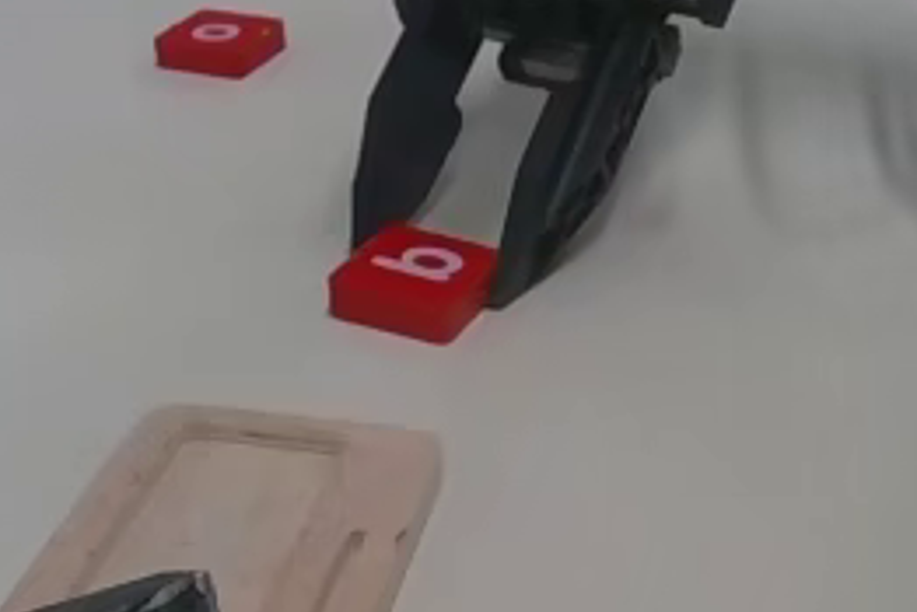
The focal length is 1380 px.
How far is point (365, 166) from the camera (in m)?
0.33
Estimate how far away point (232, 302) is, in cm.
31.2
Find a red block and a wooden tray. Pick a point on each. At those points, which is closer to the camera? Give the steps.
Red block: at (414, 285), depth ~ 30.1 cm
Wooden tray: at (299, 512), depth ~ 24.7 cm
Comparison: 24.7 < 30.1
Closer to the camera: wooden tray
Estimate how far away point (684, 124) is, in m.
0.40
